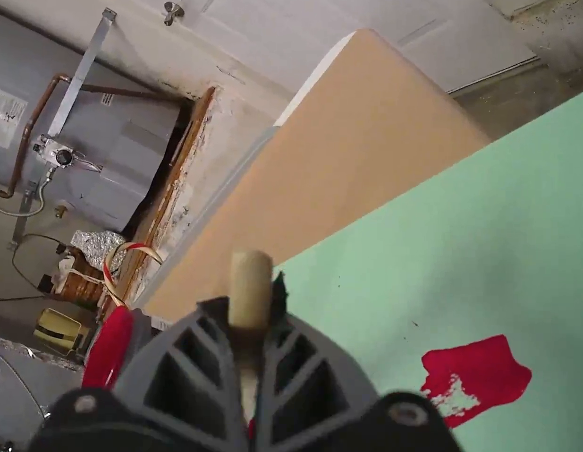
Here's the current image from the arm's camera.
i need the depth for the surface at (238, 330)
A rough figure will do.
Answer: 11 cm
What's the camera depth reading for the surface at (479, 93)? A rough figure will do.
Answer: 137 cm
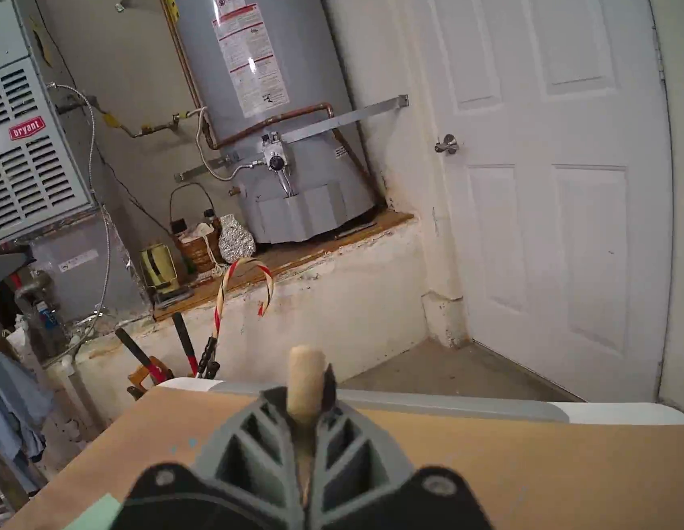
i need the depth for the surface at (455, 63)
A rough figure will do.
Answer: 124 cm
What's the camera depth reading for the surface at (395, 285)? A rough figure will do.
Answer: 174 cm
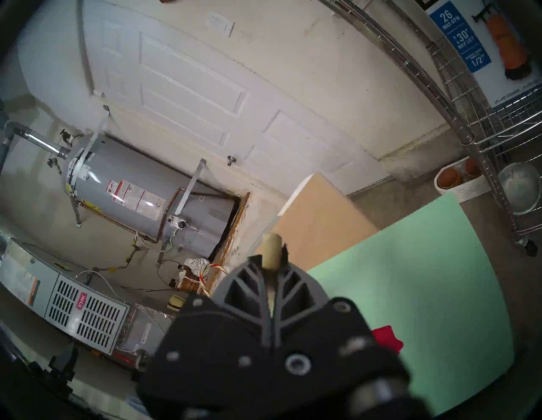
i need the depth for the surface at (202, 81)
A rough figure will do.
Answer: 102 cm
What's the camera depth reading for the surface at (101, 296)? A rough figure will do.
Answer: 114 cm
